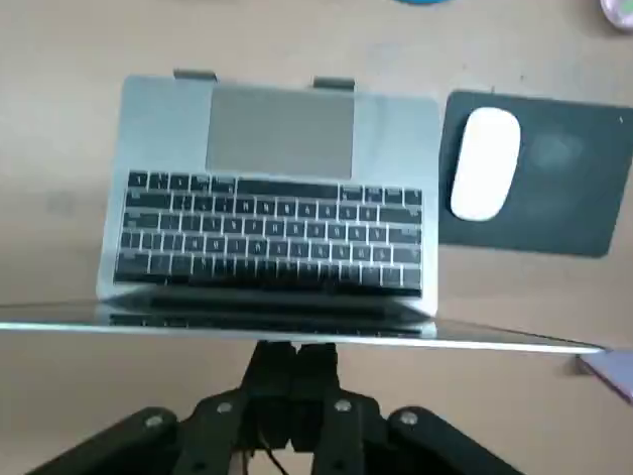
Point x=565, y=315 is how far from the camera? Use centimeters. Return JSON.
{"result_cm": 45.0}
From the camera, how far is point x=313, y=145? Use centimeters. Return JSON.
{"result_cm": 36.8}
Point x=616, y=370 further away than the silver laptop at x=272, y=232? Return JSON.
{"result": true}
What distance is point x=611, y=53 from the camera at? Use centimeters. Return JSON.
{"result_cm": 39.2}
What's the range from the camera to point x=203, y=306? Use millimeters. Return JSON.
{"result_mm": 342}
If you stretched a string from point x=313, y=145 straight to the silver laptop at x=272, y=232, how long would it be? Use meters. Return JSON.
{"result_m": 0.091}
